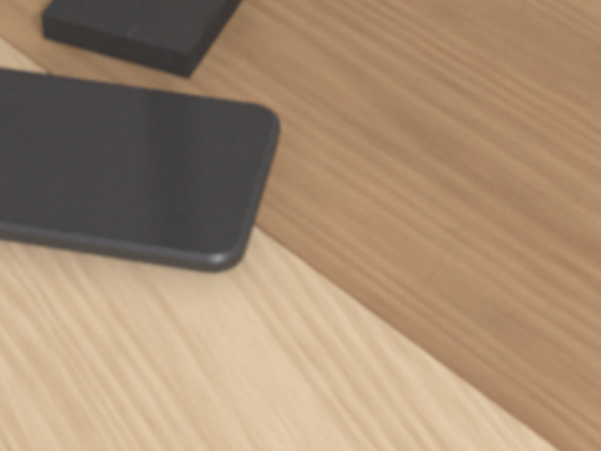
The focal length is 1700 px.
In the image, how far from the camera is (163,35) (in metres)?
0.569

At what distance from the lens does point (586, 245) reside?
52.6cm

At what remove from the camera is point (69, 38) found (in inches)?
22.92

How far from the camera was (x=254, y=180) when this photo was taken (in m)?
0.531

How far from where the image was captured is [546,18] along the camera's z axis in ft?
1.976
